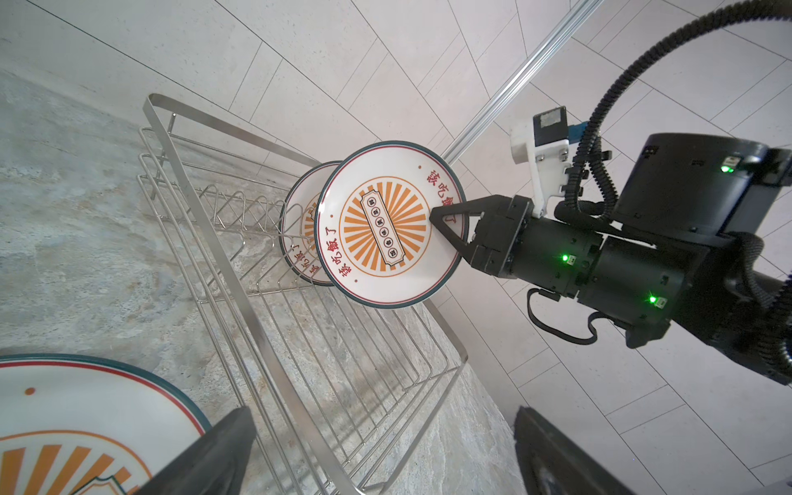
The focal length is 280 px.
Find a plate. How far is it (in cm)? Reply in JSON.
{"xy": [386, 258], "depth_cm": 32.2}
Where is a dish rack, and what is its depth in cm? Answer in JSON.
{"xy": [342, 373], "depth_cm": 37.7}
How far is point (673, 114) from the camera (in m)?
0.594
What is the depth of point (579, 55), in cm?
69.9
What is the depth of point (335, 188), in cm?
33.0
